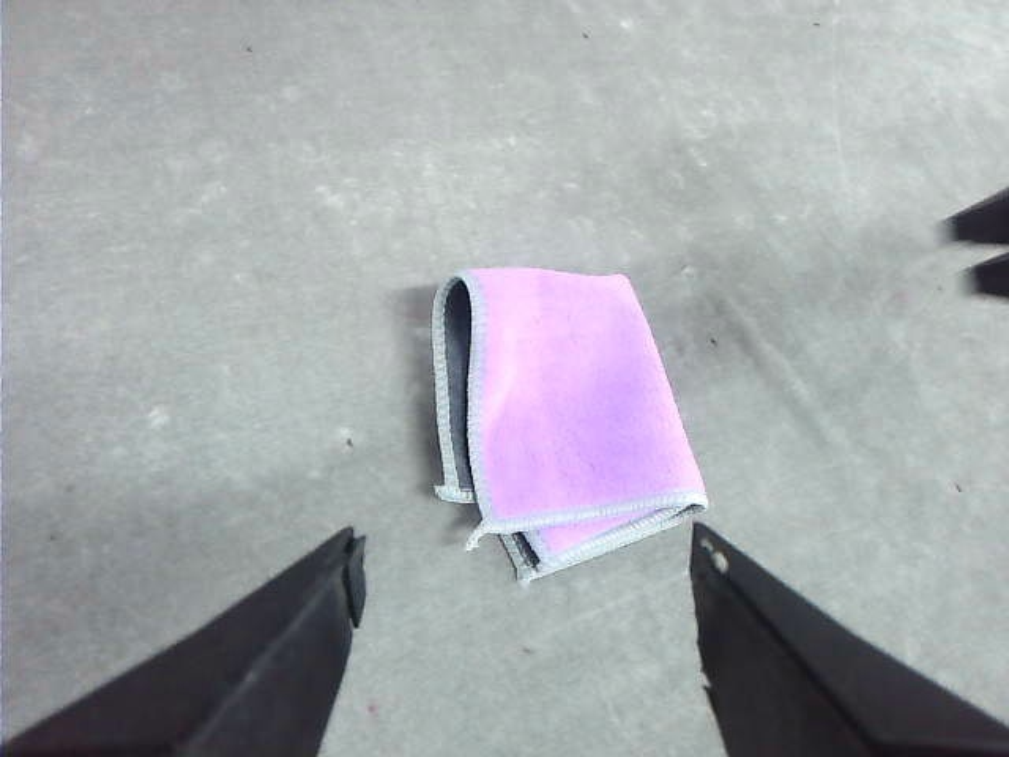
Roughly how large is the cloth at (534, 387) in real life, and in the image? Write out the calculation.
True size: about 14.4 cm
Edges: (493, 269), (593, 558)
Size in the image = sqrt((593 - 493)^2 + (558 - 269)^2) = 306 px
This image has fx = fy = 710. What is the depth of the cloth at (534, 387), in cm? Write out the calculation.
Distance = focal length * true size / size in the image = 710 * 14.4 / 306 = 33.4 cm
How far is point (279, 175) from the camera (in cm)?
38.3
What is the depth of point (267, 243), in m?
0.363
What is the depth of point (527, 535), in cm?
32.4
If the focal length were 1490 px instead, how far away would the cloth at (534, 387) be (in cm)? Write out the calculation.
Distance = focal length * true size / size in the image = 1490 * 14.4 / 306 = 70.1 cm
